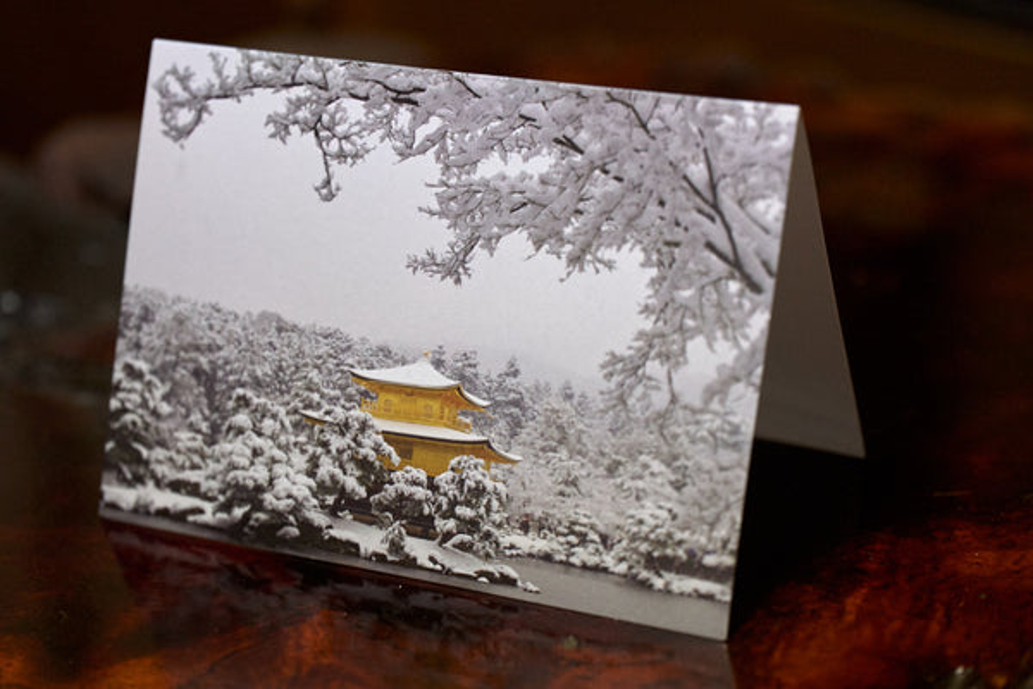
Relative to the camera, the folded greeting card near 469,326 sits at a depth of 320 millimetres.
